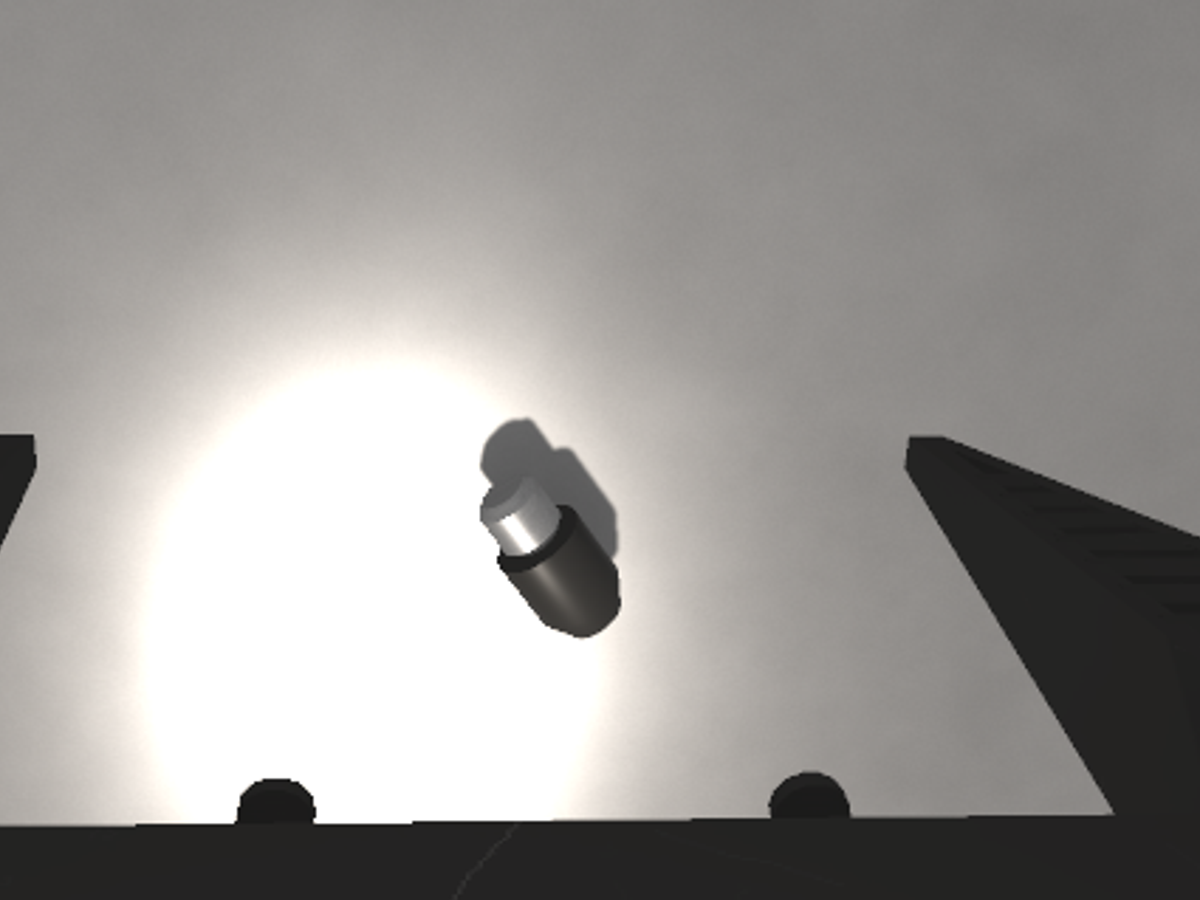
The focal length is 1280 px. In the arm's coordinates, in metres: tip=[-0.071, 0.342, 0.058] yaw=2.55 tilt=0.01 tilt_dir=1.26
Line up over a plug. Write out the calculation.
Plug: at (552, 557)
Spot straight below the gripper: (447, 208)
Error right in the image ≈ 0.022 m
Error up in the image ≈ -0.071 m
Image right, in the arm's axes = (cos(yaw), sin(yaw)) = (cos(2.55), sin(2.55)) = (-0.830, 0.558)
Image up, in the arm's axes = (-sin(yaw), cos(yaw)) = (-0.558, -0.830)
Move = error right × image right + error up × image up = 0.022 × (-0.830, 0.558) + (-0.071) × (-0.558, -0.830) = (0.021, 0.071) m
Goal = tip + move = (-0.071, 0.342) + (0.021, 0.071) = (-0.050, 0.413) m
Distance to move = √(0.021² + 0.071²) = 0.074 m
Lined up already (within 0.02 m)? 0.074 ≥ 0.02, so no
